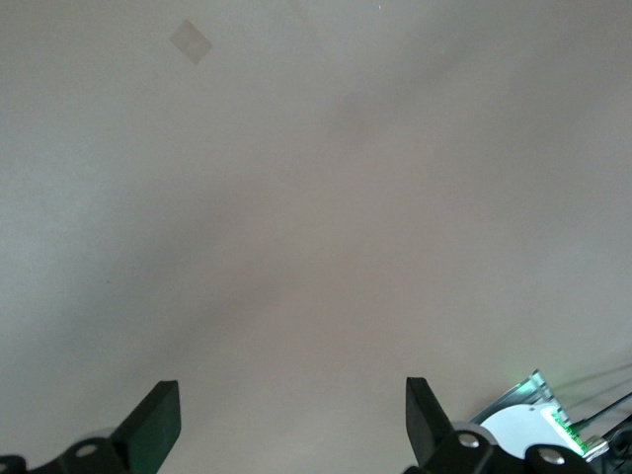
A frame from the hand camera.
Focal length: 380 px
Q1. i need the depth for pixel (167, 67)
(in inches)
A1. 13.5

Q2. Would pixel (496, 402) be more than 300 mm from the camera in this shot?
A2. Yes

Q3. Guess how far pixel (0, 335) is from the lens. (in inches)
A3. 15.8

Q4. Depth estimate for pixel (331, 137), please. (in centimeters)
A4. 39.7

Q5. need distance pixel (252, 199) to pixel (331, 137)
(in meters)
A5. 0.105

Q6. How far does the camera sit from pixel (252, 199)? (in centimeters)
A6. 40.4

